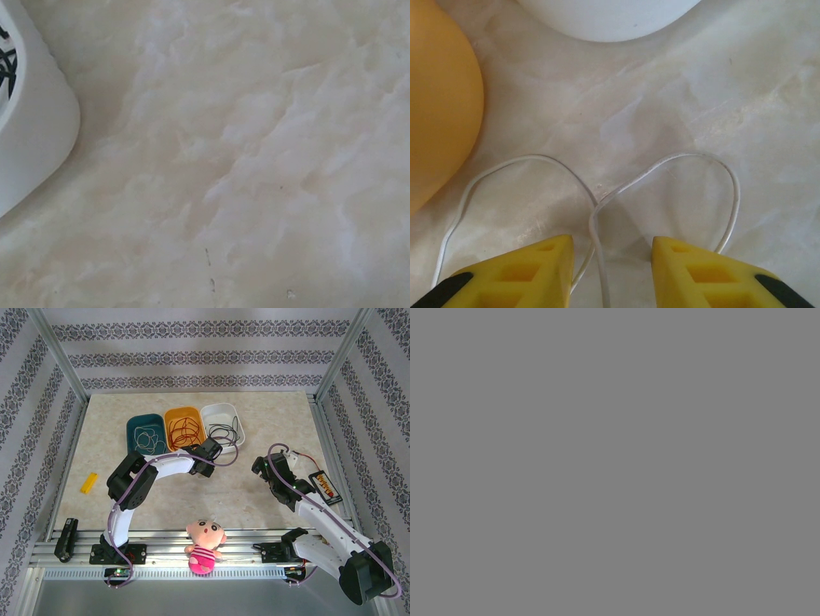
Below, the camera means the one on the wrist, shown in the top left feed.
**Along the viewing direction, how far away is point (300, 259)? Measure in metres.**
0.206 metres

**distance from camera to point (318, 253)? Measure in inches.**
8.0 inches

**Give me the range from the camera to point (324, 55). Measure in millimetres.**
240 millimetres

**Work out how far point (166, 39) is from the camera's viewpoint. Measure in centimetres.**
28.9 centimetres

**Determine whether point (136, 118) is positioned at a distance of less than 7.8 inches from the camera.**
nope

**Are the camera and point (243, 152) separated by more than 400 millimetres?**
nope

